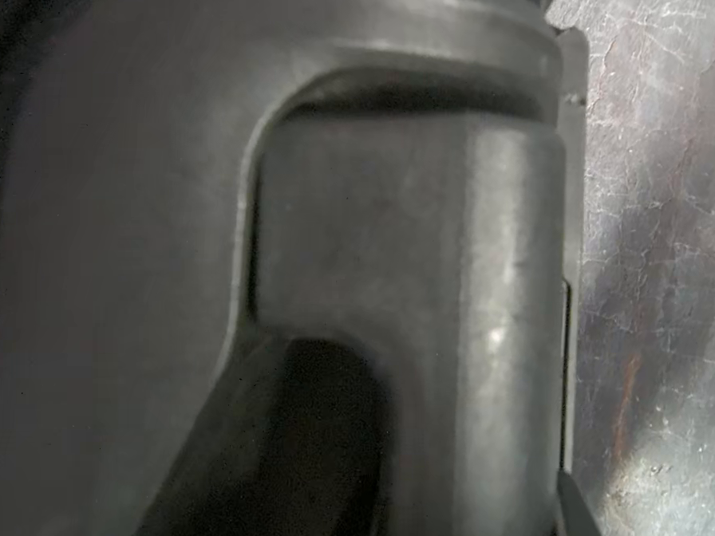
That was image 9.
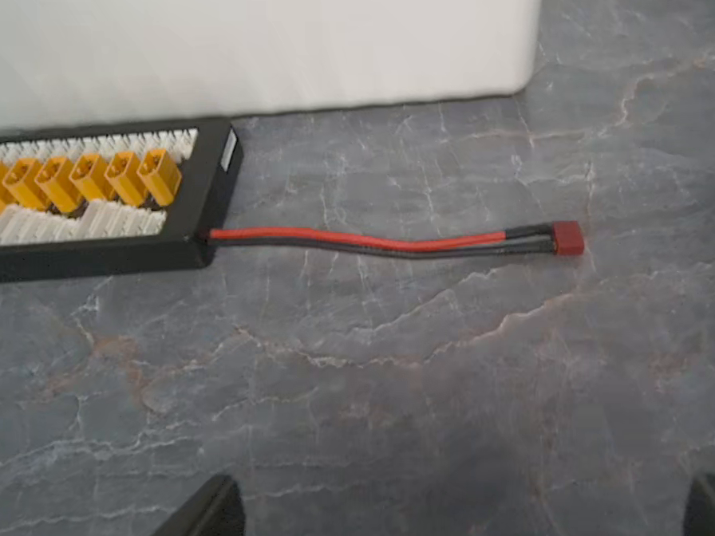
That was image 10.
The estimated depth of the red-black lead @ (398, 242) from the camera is 8.3 inches.
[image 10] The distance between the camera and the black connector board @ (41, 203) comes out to 9.7 inches.
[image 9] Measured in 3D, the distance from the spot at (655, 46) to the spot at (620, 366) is 6.2 inches.
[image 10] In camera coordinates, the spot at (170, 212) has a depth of 8.9 inches.
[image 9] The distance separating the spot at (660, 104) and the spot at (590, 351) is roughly 5.0 inches.
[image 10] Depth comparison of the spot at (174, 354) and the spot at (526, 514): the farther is the spot at (174, 354).
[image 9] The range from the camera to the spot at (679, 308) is 10.2 inches.
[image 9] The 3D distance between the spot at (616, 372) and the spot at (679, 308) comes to 1.8 inches.
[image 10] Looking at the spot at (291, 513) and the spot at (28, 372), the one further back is the spot at (28, 372).
